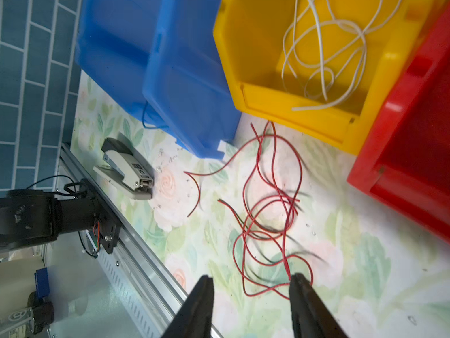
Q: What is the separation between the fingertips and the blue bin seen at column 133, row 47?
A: 26.2 cm
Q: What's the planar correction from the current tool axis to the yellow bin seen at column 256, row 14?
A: right by 0.6 cm, up by 12.2 cm
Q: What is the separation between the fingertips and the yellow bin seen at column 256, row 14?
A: 17.5 cm
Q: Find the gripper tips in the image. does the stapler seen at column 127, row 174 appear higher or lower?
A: higher
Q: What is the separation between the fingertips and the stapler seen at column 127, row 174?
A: 29.3 cm
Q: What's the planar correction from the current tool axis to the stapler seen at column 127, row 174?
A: left by 19.3 cm, down by 5.7 cm
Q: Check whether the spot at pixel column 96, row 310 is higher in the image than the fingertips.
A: no
